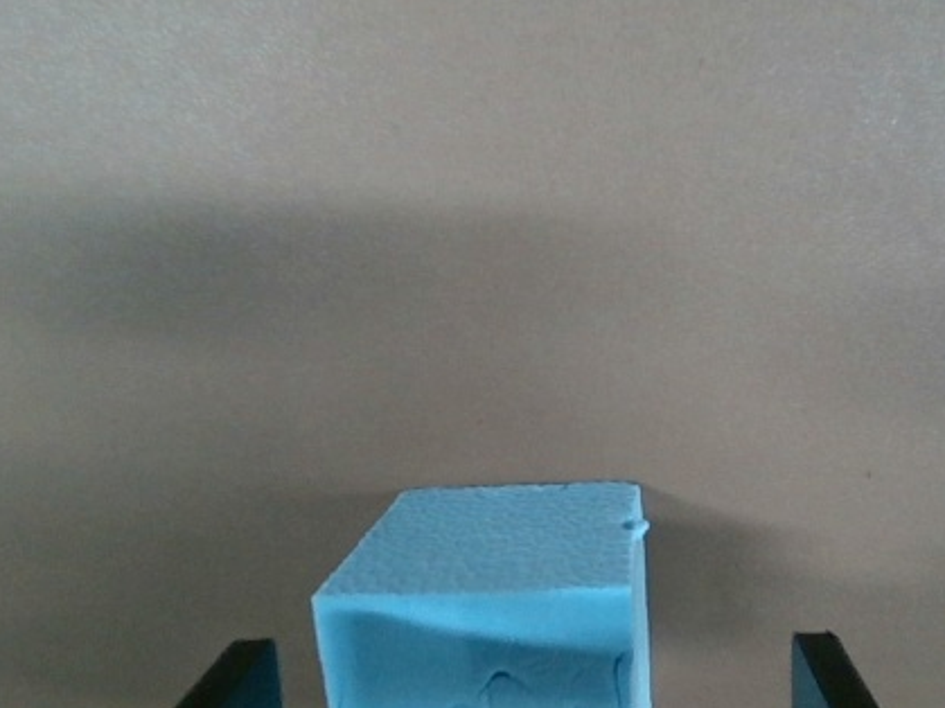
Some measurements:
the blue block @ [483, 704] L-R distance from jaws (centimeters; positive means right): -0.8
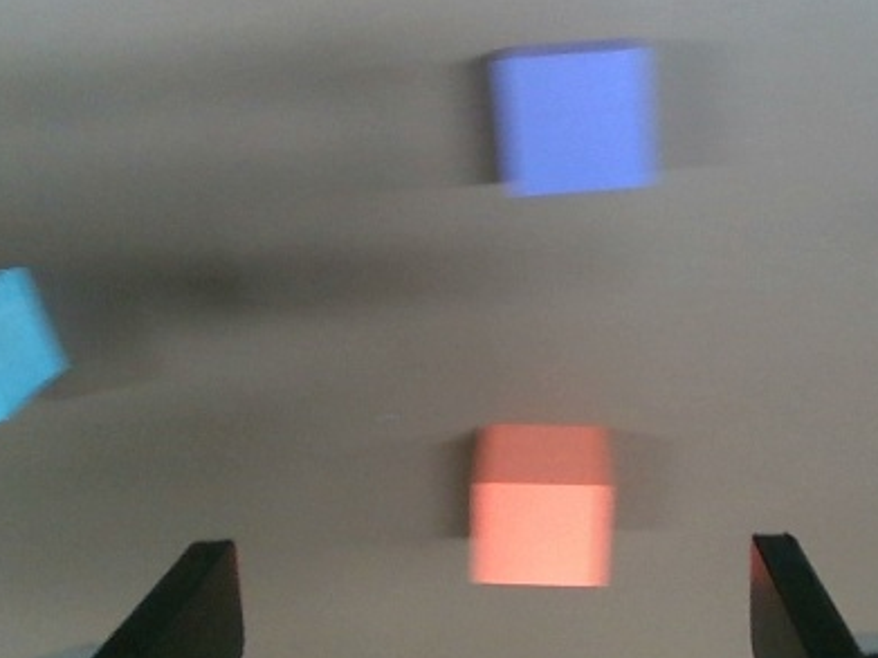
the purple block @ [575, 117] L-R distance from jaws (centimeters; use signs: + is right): +2.3
